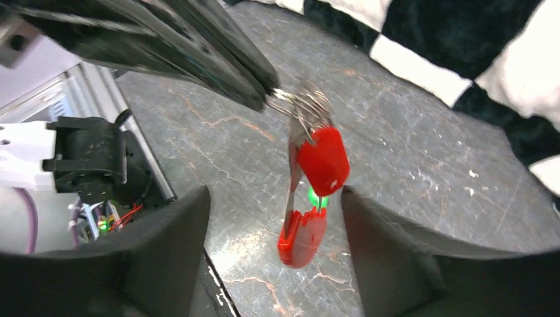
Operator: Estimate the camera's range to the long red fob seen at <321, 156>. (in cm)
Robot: Estimated at 11.3 centimeters.
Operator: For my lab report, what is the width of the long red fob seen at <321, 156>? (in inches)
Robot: 0.8 inches wide.
